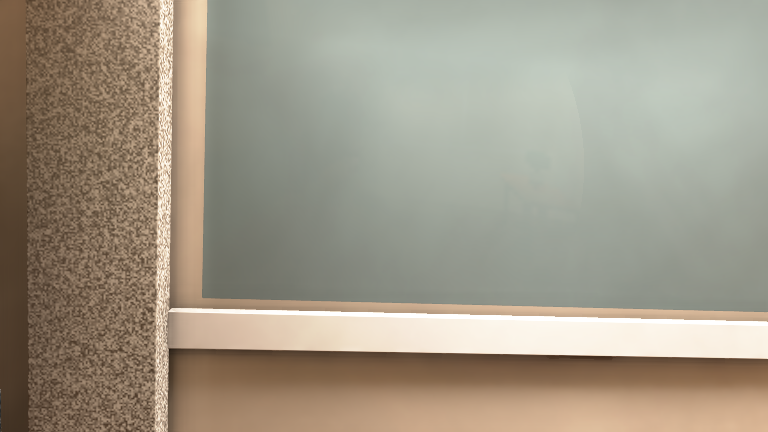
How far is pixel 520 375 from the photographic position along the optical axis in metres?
0.91

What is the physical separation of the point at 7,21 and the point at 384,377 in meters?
0.80

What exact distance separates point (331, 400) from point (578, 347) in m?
0.42

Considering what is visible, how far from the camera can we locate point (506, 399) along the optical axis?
0.92 meters

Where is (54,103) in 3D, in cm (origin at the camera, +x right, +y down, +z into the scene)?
(-45.9, -15.7, 75.7)

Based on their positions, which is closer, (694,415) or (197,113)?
(197,113)

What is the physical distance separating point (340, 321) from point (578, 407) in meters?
0.43

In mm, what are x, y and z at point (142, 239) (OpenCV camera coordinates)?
(-347, 34, 781)

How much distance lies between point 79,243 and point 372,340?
1.494 feet

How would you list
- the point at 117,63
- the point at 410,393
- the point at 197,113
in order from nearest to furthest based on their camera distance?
the point at 117,63 < the point at 197,113 < the point at 410,393

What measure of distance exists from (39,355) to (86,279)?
0.13 metres

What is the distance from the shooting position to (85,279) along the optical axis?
779mm

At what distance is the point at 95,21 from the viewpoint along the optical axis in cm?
75.3

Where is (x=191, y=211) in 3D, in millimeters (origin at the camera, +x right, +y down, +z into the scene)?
(-302, -7, 851)

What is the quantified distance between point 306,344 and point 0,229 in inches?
19.69

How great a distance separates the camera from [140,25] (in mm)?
758

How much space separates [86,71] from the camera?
0.76 metres

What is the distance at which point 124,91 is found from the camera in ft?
2.50

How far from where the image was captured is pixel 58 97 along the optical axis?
757 mm

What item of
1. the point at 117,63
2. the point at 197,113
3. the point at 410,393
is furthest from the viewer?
the point at 410,393

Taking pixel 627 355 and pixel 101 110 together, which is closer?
pixel 101 110

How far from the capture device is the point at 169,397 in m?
0.87
